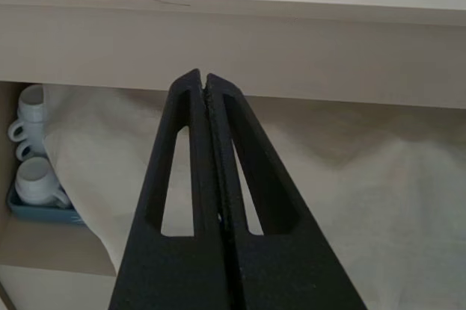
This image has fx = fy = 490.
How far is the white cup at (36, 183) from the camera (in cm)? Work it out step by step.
Real size ≈ 7.8 cm
Edges: (25, 161), (47, 205)
Size in the image = √((47 − 25)² + (205 − 161)²) = 49 px
Distance from the camera = focal length × real size / size in the image = 490 × 7.8 / 49 = 78.0 cm
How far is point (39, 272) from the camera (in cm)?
74.4
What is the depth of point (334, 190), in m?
0.648
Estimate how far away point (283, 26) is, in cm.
37.6
